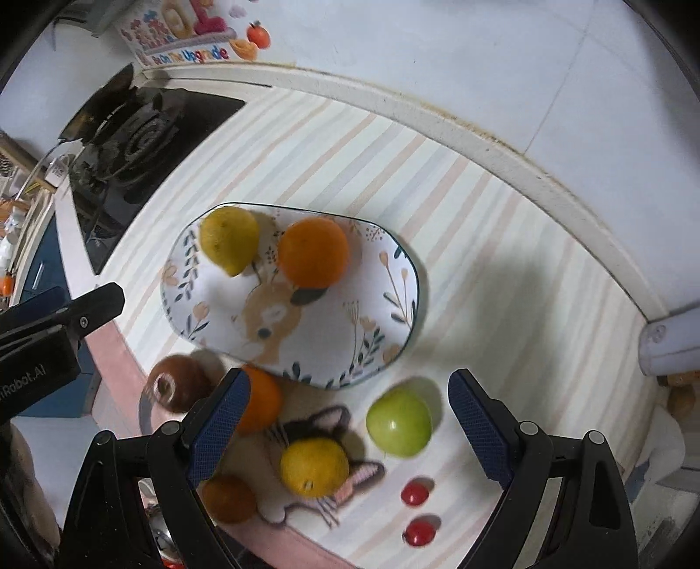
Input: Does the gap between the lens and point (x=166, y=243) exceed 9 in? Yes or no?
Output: Yes
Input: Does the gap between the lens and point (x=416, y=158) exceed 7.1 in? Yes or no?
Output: Yes
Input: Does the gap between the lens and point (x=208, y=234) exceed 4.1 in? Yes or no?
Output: Yes
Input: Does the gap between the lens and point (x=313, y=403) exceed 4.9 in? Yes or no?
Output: Yes
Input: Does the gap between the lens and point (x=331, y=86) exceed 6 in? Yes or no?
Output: Yes
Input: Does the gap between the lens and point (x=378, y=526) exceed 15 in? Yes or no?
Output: No
